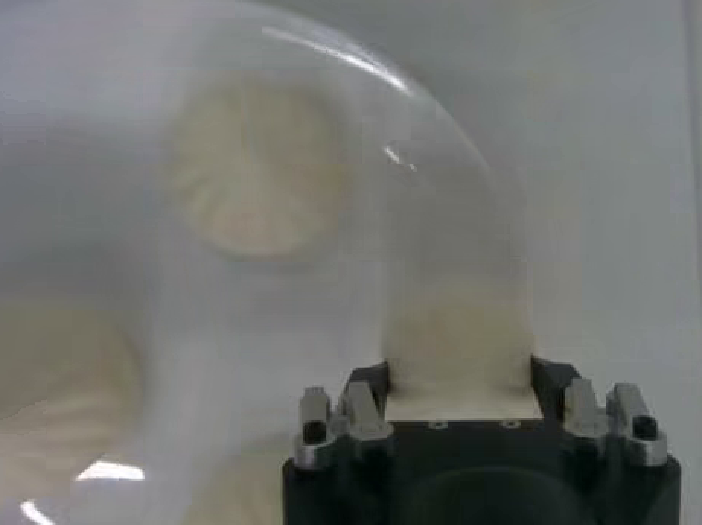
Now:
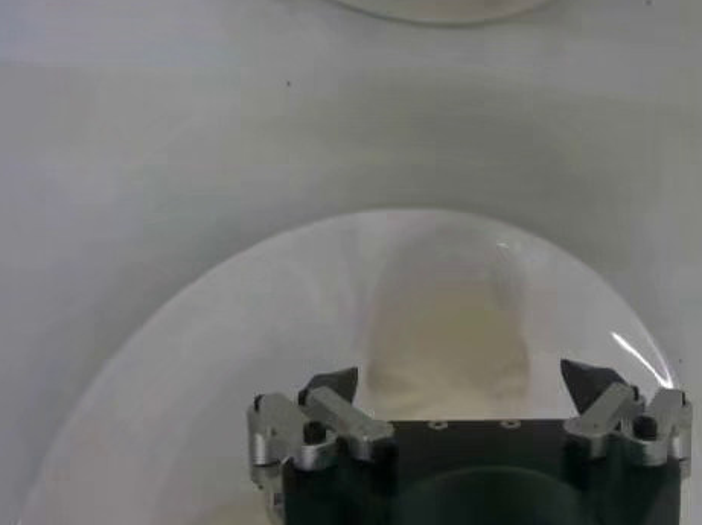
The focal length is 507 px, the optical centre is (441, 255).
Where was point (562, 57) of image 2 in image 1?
out of view
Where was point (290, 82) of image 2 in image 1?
out of view
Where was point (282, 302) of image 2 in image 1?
[62, 86]
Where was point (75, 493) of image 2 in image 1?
out of view
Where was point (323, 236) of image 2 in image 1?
[108, 14]
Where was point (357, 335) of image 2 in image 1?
[159, 134]
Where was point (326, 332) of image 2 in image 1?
[121, 127]
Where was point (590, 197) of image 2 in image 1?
[437, 21]
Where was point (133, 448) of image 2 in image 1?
out of view
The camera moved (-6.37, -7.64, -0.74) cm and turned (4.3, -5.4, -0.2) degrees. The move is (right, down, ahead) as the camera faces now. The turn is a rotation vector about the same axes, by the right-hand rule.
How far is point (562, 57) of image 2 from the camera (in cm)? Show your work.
Match in image 1: out of view, so can't triangulate
Estimated depth ≈ 30.6 cm
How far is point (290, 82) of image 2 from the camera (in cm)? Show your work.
Match in image 1: out of view, so can't triangulate
Estimated depth ≈ 25.6 cm
